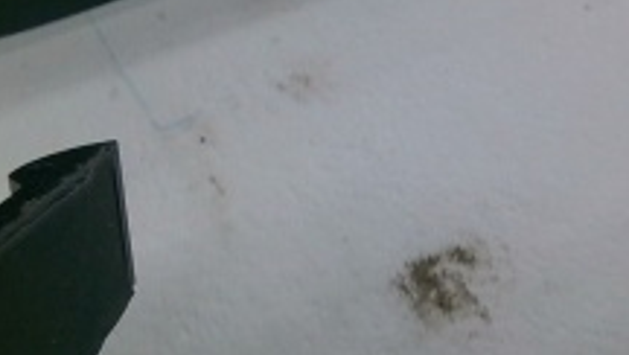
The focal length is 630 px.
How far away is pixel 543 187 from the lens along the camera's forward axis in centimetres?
16.9

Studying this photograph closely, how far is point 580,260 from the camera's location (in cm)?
15.8

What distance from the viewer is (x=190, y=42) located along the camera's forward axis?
0.199 metres

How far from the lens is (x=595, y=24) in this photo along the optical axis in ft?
0.670

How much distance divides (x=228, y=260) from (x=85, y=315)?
7.9cm

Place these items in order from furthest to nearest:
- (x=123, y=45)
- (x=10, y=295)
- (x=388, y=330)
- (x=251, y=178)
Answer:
(x=123, y=45), (x=251, y=178), (x=388, y=330), (x=10, y=295)

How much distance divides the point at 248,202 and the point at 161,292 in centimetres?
3.1

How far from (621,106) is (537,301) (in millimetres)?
73

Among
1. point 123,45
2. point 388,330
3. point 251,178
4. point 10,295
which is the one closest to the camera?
point 10,295

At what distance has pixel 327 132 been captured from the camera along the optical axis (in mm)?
180

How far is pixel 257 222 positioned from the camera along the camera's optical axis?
0.540 ft

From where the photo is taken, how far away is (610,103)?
0.185m

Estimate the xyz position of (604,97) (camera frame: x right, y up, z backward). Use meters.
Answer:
(0.090, 0.025, -0.187)

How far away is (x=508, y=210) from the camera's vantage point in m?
0.166

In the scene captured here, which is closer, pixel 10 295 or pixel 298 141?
pixel 10 295

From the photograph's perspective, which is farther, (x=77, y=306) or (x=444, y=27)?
(x=444, y=27)

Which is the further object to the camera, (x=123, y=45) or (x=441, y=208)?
(x=123, y=45)

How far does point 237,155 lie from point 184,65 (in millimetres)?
38

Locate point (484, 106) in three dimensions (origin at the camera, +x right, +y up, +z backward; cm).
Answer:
(5.1, 2.1, -18.5)

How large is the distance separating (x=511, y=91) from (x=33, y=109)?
140 mm

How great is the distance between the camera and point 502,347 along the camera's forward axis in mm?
146

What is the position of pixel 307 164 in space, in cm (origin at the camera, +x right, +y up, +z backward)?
(-0.2, 0.4, -17.4)

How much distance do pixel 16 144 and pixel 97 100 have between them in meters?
0.024
